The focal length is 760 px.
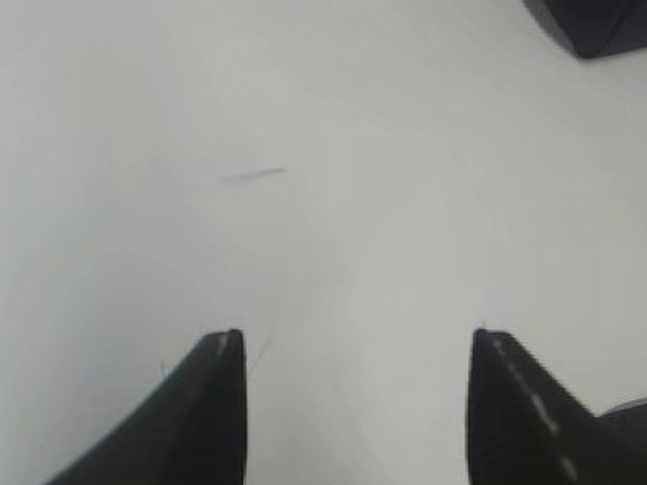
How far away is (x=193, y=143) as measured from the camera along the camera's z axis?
0.398 metres

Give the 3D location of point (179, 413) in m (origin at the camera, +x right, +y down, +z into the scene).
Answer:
(-0.017, 0.020, 0.093)

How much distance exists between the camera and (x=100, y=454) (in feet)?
0.280

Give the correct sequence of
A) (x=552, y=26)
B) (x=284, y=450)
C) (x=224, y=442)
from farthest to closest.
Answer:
(x=552, y=26) > (x=284, y=450) > (x=224, y=442)

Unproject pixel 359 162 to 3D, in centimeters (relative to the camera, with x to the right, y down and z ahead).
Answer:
(1.9, -4.2, 39.1)

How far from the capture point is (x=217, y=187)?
0.387 meters

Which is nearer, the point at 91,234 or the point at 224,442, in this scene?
the point at 224,442

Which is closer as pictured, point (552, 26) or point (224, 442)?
point (224, 442)

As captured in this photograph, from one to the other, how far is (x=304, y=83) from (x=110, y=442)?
34.3 cm

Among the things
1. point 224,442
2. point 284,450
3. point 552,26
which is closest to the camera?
point 224,442

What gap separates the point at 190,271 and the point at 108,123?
0.328 ft

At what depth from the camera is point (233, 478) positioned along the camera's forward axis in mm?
111

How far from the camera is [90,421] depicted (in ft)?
1.111

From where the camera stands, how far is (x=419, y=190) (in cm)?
38.3

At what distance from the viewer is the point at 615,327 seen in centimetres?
35.0

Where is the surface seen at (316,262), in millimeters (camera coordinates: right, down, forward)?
(-3, 10, 367)

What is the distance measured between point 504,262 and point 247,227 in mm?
127

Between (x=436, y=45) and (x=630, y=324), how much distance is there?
0.594 ft

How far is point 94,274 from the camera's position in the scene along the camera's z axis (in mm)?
368

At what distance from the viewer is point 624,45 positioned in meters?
0.403

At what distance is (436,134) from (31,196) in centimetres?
21.1

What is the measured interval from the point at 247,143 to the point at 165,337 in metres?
0.110
